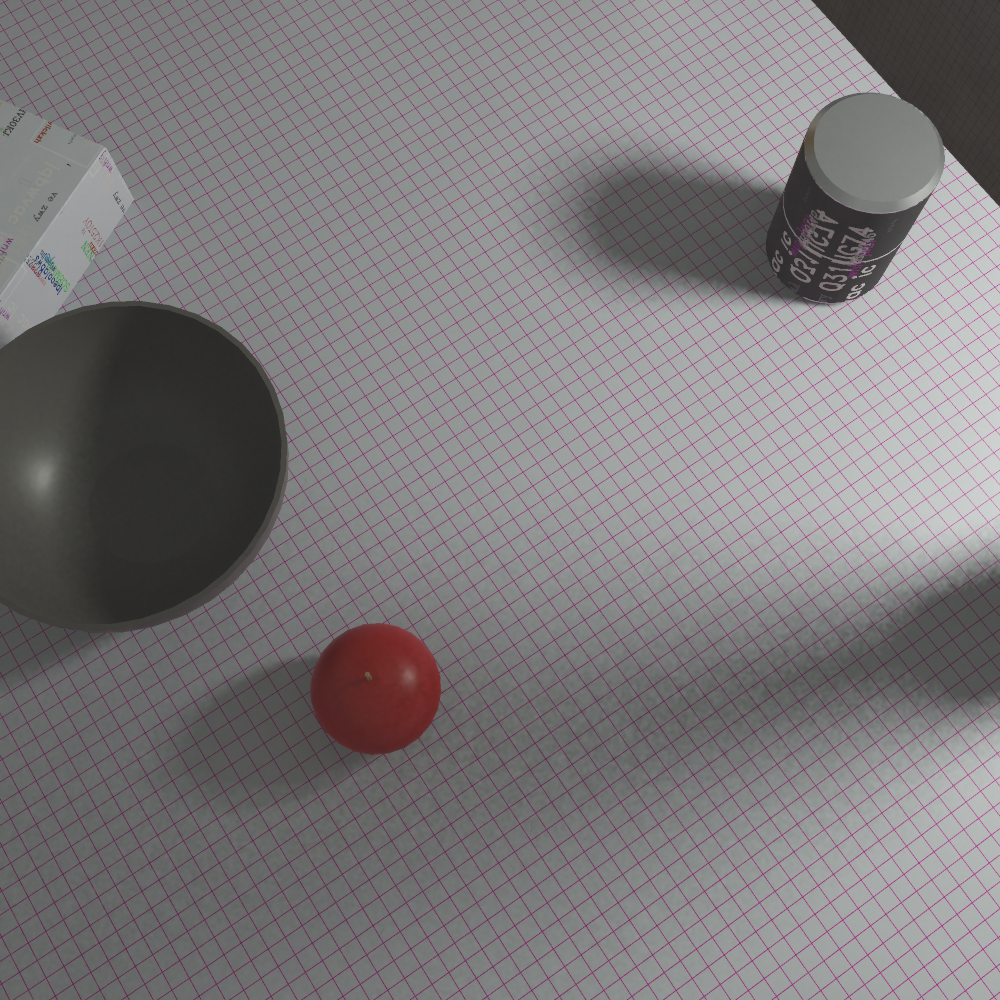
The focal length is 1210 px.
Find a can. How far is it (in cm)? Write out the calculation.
Pixel: (853, 196)
Opposite edges: (792, 290), (905, 101)
Apparent size = sqrt((905 - 792)^2 + (290 - 101)^2) = 220 px
True size: about 12.3 cm
Distance from the camera = focal length * true size / apparent size = 1210 * 12.3 / 220 = 67.7 cm
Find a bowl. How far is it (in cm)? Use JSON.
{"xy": [132, 466], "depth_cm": 69.9}
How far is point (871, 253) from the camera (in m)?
0.672
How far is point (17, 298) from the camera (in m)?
0.690
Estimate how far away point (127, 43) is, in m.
0.794
